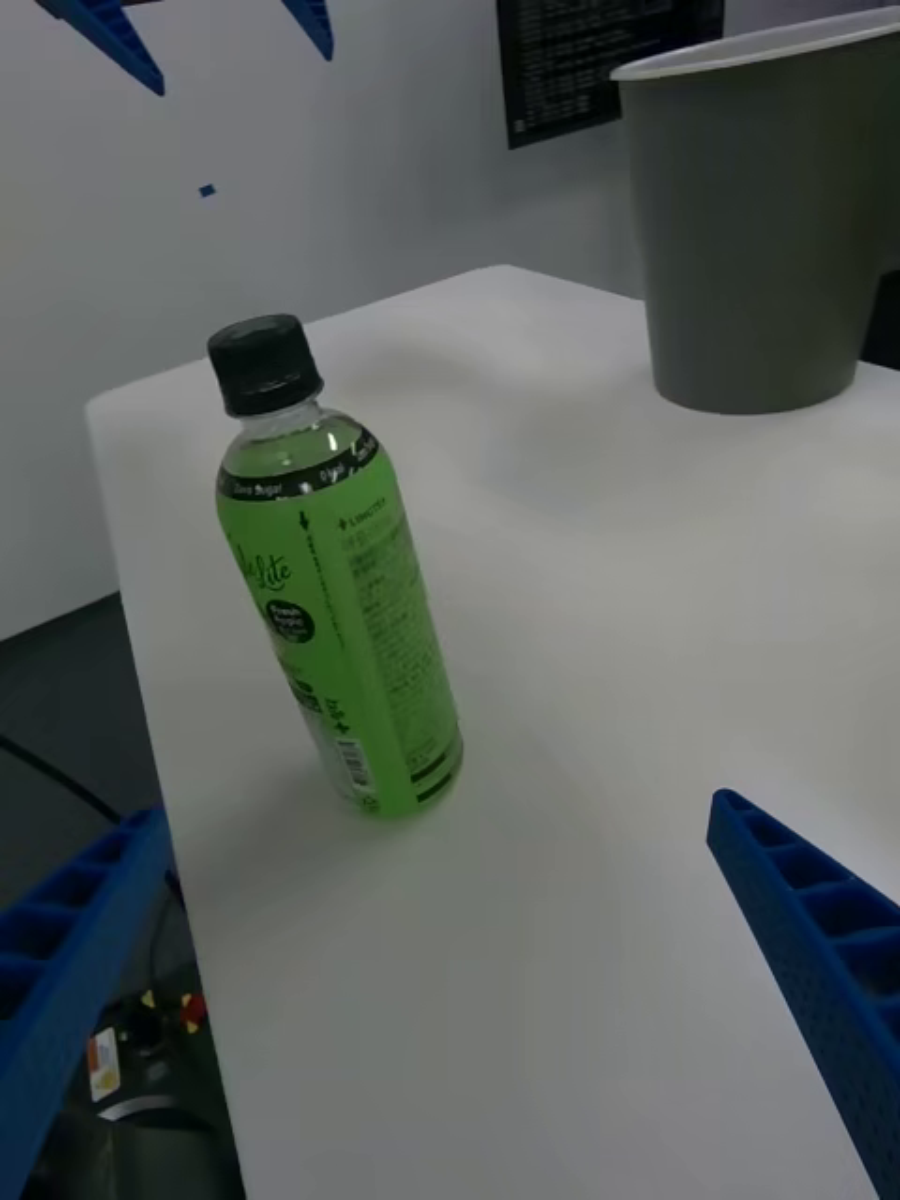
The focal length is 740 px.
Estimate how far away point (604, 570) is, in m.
0.44
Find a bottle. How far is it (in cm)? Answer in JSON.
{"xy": [317, 522], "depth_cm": 23.3}
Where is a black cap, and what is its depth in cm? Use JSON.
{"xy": [261, 364], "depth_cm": 21.9}
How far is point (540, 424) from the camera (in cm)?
61.1
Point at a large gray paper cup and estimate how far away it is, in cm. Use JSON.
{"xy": [764, 207], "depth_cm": 46.1}
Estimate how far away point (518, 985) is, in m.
0.26
